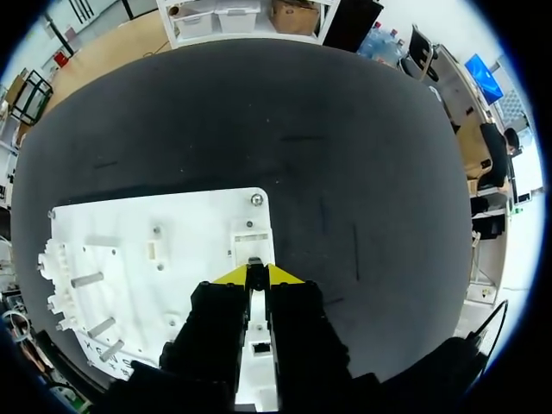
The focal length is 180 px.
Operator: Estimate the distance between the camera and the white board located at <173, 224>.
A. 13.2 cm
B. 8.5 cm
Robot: A
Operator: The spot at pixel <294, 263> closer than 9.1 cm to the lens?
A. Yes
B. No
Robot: B
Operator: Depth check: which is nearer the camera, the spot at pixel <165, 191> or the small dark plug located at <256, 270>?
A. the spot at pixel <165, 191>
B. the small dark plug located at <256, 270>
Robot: B
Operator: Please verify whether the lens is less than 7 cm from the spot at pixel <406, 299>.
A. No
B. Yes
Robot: A
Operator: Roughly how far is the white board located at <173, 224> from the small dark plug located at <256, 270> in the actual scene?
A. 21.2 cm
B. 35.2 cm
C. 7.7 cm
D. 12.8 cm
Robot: C
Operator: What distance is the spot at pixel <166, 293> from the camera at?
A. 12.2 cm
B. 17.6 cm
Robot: A
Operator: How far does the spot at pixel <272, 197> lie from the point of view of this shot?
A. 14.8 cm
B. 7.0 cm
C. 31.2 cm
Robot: A
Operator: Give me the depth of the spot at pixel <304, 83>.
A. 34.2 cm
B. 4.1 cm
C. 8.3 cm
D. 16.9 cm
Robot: D
